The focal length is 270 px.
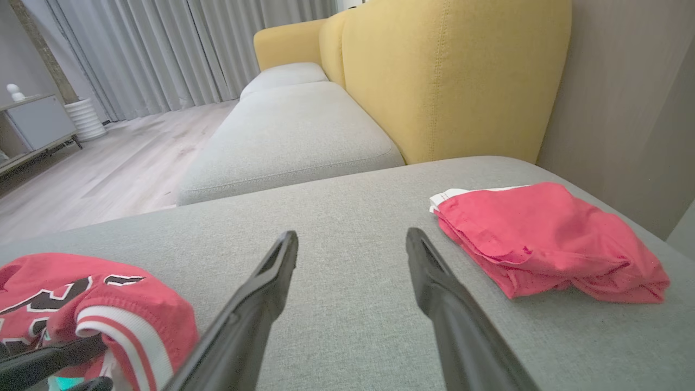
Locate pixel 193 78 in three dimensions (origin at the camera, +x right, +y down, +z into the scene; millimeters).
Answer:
(-1890, -1703, 3214)

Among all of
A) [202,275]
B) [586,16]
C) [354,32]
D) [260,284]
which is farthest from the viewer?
[354,32]

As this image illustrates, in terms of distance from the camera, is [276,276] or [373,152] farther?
[373,152]

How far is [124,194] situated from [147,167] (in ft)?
1.241

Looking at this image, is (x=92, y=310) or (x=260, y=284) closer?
(x=260, y=284)

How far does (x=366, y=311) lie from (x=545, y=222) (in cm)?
18.7

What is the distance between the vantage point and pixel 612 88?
474 mm

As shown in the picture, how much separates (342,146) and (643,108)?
0.570 meters

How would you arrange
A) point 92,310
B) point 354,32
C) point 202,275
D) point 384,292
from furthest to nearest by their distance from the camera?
1. point 354,32
2. point 202,275
3. point 384,292
4. point 92,310

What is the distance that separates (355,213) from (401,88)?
44.7 centimetres

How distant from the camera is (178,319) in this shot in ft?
0.576

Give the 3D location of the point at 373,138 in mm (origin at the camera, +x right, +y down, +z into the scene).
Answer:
(67, -206, 698)

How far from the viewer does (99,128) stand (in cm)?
269.4

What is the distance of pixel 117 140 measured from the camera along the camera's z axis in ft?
8.107

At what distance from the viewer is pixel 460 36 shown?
479 millimetres

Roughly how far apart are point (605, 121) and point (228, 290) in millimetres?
710

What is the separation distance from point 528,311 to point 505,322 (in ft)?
0.083

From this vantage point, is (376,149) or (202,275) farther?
(376,149)

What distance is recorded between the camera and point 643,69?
1.376 feet

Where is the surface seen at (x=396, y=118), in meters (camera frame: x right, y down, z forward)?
(0.130, -0.270, 0.728)

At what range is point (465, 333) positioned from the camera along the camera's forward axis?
0.067m

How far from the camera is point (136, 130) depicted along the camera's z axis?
2759mm

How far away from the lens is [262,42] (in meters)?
2.569
